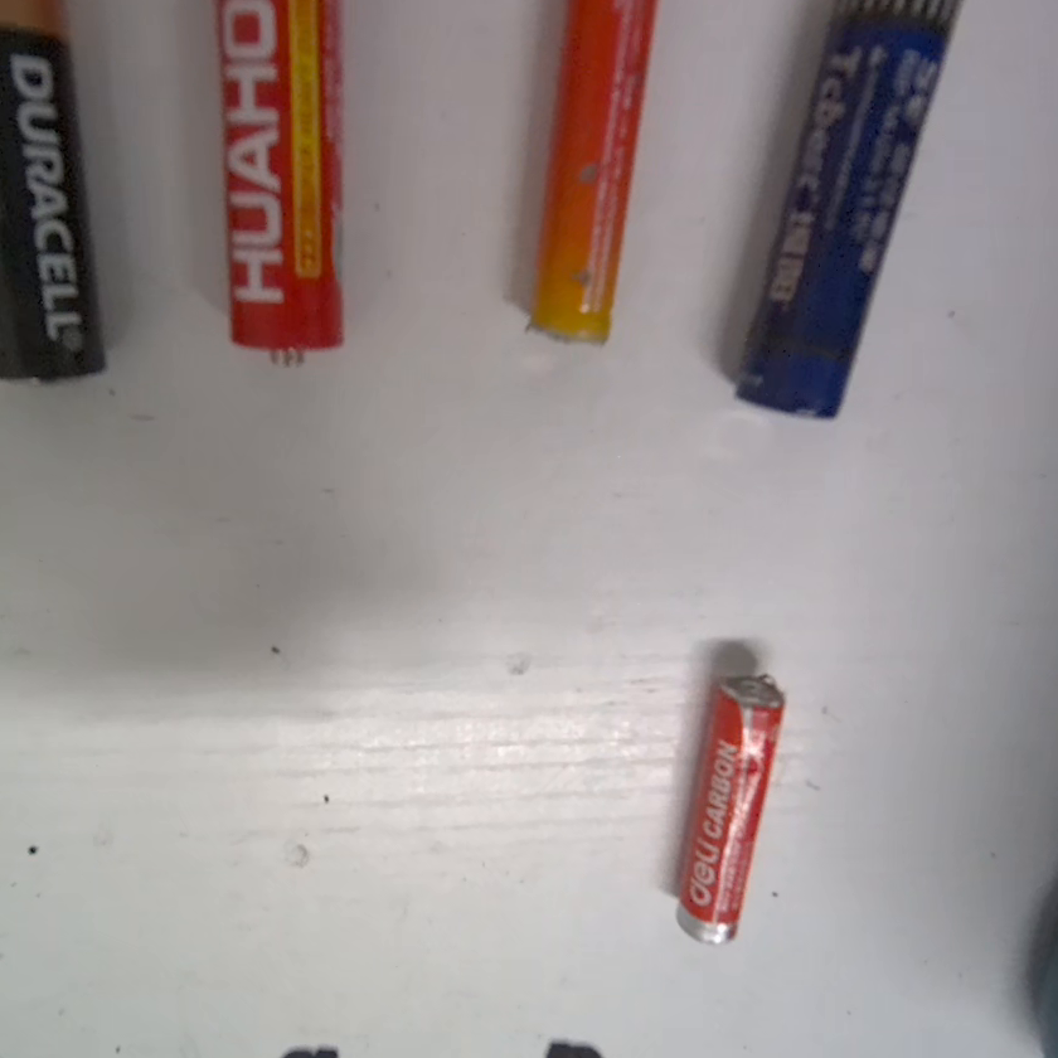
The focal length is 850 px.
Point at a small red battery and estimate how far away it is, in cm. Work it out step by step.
Location: (731, 805)
Opposite edges: (704, 942), (752, 675)
Size in pixels = √((752 − 704)² + (942 − 675)²) = 271 px
True size ≈ 4.3 cm
Depth = focal length × true size ÷ size in pixels = 850 × 4.3 ÷ 271 = 13.5 cm
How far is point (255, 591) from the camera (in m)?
0.118
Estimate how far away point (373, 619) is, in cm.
12.2
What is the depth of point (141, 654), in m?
0.119
